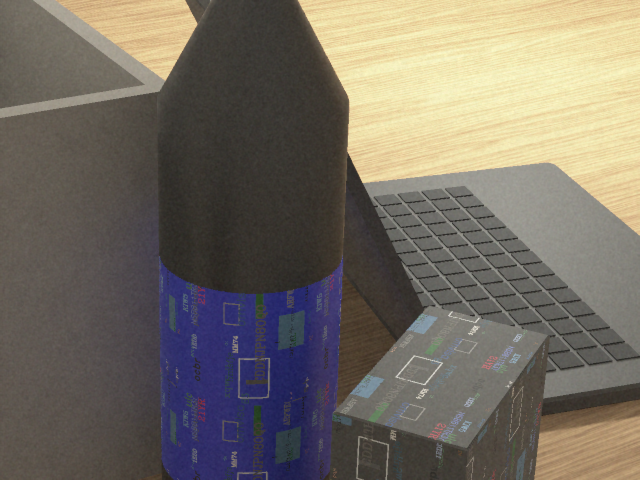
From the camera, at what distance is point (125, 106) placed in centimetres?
75.8

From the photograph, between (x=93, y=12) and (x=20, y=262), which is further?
(x=93, y=12)

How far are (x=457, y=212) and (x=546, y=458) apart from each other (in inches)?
11.70

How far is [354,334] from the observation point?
100.5cm

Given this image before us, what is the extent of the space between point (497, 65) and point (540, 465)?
66.0cm

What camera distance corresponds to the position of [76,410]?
0.814 m

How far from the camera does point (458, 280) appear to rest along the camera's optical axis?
1.048m

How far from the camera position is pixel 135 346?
817 mm

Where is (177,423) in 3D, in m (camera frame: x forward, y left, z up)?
(0.767, 0.069, -0.089)

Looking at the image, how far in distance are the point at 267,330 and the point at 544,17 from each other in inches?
37.48

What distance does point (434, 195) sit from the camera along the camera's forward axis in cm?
117.0

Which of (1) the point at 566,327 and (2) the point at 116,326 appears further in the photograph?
(1) the point at 566,327

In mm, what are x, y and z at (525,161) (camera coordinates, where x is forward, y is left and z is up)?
(1268, -164, 63)

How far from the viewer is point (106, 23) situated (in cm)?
154.4

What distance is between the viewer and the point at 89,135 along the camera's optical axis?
0.754 meters

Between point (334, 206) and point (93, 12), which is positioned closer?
point (334, 206)

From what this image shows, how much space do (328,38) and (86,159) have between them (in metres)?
0.791

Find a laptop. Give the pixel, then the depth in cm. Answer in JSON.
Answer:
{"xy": [504, 266], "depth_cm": 107.0}
